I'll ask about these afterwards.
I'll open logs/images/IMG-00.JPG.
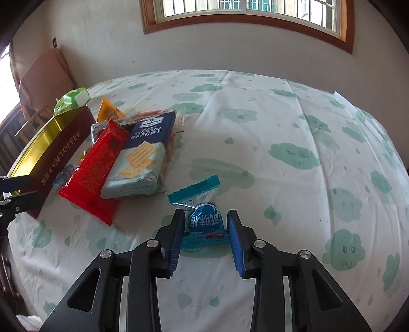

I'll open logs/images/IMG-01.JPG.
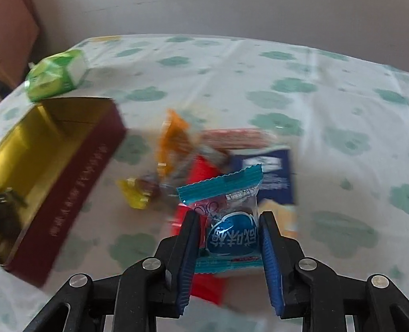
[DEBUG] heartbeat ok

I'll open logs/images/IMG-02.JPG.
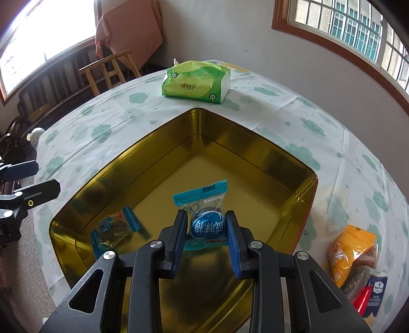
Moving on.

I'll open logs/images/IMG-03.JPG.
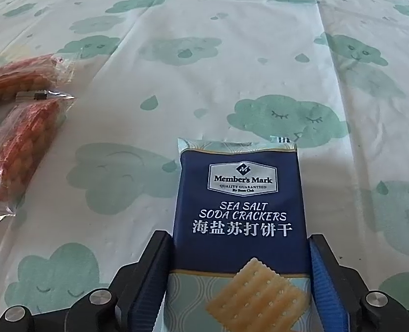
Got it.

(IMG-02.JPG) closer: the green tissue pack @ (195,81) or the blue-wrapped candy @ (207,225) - The blue-wrapped candy
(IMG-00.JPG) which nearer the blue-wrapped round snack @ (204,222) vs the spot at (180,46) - The blue-wrapped round snack @ (204,222)
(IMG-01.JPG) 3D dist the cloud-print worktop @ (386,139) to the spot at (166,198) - 11.1 inches
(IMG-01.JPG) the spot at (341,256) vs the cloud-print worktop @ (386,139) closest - The spot at (341,256)
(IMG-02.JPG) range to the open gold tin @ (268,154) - 6.7 inches
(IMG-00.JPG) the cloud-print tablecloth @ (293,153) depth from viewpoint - 7.0 inches
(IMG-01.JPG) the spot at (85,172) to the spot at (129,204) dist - 2.4 inches
